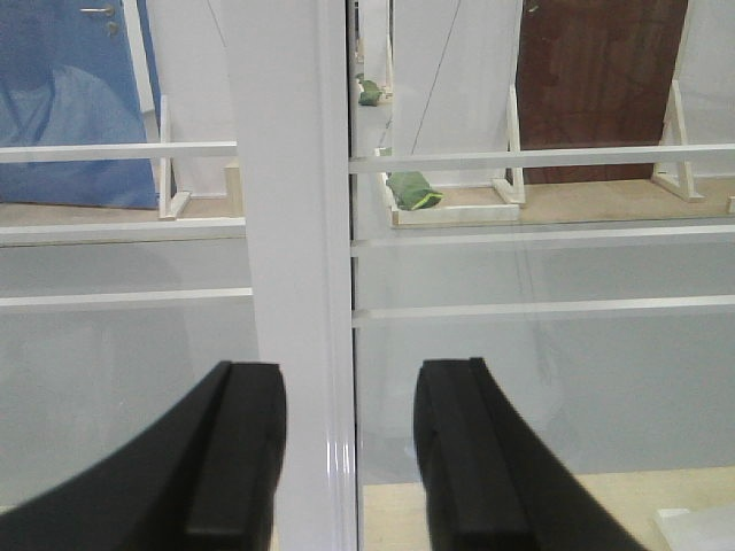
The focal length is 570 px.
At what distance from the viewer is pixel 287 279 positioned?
1.376 ft

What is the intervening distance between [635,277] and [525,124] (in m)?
0.147

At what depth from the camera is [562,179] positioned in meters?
0.462

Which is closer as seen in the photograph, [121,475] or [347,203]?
[121,475]

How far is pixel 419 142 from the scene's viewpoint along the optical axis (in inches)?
17.33

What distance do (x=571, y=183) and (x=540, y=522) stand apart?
16.87 inches

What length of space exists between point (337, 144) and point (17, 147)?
24.4cm

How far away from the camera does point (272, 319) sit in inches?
17.05

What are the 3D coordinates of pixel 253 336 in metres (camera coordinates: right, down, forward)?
(-0.084, 0.072, 0.467)

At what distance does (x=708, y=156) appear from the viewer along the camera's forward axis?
1.493 feet

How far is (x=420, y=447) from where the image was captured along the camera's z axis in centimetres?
10.5

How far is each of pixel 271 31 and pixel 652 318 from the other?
0.368 meters

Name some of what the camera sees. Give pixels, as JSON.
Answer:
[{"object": "green bag", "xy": [412, 191]}]

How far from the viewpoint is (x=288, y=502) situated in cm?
51.4

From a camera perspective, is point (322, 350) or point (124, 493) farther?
point (322, 350)

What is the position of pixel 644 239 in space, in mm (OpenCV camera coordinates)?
(217, -8, 432)

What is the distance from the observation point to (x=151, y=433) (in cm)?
9.0
